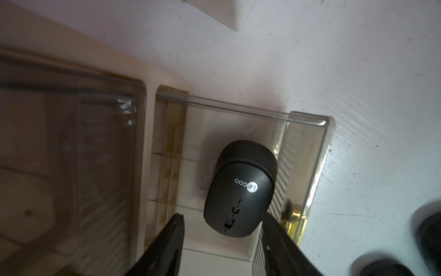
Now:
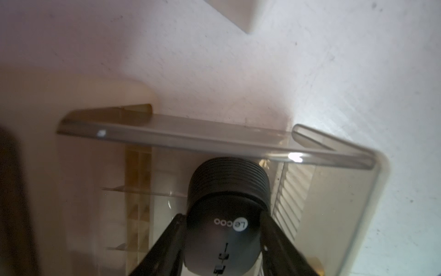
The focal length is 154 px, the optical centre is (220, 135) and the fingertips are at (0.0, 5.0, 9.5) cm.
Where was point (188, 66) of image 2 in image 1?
[196, 58]
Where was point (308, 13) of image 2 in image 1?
[276, 13]
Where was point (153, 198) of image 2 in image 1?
[182, 164]
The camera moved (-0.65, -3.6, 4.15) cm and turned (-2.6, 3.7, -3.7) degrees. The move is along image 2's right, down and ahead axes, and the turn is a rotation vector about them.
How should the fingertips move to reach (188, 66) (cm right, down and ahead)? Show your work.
Same point in image 1: (196, 58)
Lens distortion: small, but non-square pixels can throw off triangulation
Depth ≈ 11.1 cm
Right of the camera ≈ -2.3 cm
Down from the camera ≈ -4.7 cm
Offset = (right, down, depth) - fingertips = (-2.3, -4.7, 11.1) - (0.0, 5.0, 9.5) = (-2.3, -9.7, 1.6) cm
Would closing now pinch that exact spot? no
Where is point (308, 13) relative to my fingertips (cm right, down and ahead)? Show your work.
Same point in image 1: (276, 13)
Lens distortion: small
With the camera's turn undone = (276, 13) rotated by (2.6, -3.7, 3.7) degrees = (275, 8)
Shift in x = 275 - 308 = -33 px
Pixels from centre = 275 - 220 = 55 px
Depth = (focal length · move right - pixels from centre · move ahead) / shift = (154 · (-0.65) - 55 · 4.15) / (-33) = (-100.1 - 228.25) / (-33) = -328.35 / (-33) = 10.0 cm
Right of the camera ≈ 5.7 cm
Down from the camera ≈ -7.4 cm
Offset = (right, down, depth) - fingertips = (5.7, -7.4, 10.0) - (0.0, 5.0, 9.5) = (5.7, -12.4, 0.5) cm
Would closing now pinch that exact spot? no
